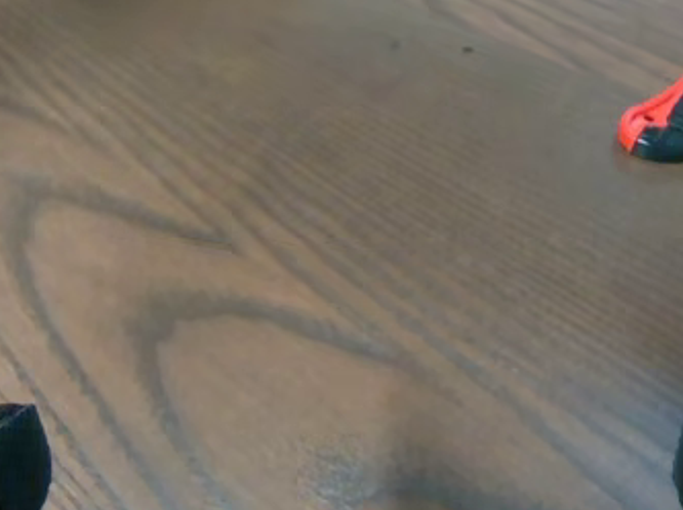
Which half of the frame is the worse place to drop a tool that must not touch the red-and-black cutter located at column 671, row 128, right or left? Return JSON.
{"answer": "right"}
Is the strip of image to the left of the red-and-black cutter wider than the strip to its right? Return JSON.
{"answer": "yes"}
